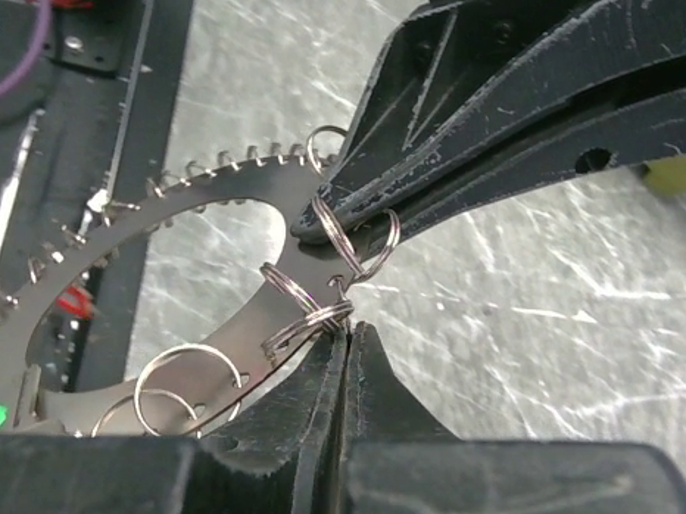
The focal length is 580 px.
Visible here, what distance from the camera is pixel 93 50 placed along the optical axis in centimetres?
49.7

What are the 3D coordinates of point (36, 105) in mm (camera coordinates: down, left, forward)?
(-120, 243, 469)

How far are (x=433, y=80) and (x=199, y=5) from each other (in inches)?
18.19

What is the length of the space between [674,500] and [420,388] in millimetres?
474

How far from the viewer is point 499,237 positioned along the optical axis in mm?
571

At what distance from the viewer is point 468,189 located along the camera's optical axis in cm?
15.5

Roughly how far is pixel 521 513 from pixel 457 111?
143mm

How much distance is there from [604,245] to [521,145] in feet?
1.697

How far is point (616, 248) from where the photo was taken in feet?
2.016

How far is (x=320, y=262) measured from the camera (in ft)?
0.542

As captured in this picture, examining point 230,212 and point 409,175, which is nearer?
point 409,175

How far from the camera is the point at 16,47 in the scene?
479mm

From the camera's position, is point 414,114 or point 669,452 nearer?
point 414,114

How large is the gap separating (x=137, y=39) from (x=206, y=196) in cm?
38.0

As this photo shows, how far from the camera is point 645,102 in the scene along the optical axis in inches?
5.46

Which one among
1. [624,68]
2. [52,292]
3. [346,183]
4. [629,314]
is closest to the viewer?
[624,68]

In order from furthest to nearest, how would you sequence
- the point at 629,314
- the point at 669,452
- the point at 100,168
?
the point at 629,314
the point at 669,452
the point at 100,168

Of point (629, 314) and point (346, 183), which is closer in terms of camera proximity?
point (346, 183)

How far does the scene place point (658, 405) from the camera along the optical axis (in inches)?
22.15

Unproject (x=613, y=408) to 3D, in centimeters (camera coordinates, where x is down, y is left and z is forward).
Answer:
(14.7, -26.3, 54.6)

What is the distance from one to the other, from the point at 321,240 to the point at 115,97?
15.83 inches

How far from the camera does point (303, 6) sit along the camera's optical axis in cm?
59.1

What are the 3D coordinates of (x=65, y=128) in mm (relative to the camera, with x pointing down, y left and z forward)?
(-103, 222, 473)
